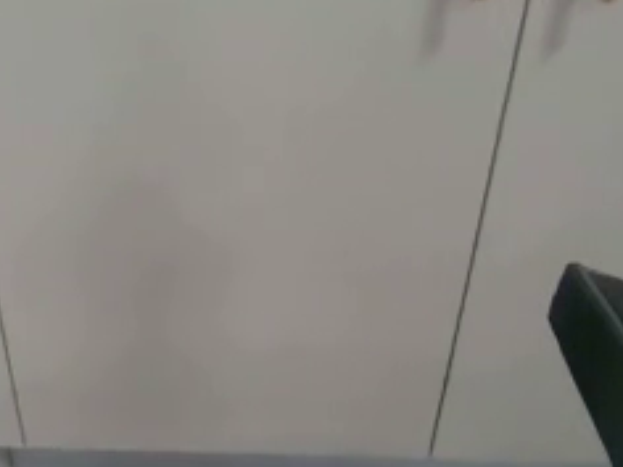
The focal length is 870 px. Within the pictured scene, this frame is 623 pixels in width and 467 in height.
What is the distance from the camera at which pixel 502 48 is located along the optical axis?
24.61 inches

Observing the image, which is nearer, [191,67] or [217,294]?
[191,67]

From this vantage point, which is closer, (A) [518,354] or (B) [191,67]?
(B) [191,67]

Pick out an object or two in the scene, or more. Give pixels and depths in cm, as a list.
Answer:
- cabinet doors (207,141): 63.1 cm

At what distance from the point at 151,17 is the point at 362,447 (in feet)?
1.457

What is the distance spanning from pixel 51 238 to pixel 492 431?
1.459ft

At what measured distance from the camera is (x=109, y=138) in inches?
24.38

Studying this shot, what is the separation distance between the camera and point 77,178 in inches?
24.85

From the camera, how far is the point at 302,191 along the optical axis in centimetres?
66.2

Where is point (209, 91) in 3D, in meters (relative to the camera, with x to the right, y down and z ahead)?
(-0.074, -0.099, 0.612)

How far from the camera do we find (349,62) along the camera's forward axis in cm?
61.5

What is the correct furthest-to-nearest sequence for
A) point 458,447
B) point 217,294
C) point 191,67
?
point 458,447 > point 217,294 > point 191,67

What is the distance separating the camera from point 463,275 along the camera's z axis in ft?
2.366

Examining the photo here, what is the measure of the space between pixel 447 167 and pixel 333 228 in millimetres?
94

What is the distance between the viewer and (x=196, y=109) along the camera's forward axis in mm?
617

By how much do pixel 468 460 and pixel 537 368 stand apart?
12.1cm

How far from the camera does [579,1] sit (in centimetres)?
61.8

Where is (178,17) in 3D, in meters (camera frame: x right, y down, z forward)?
(-0.092, -0.143, 0.583)
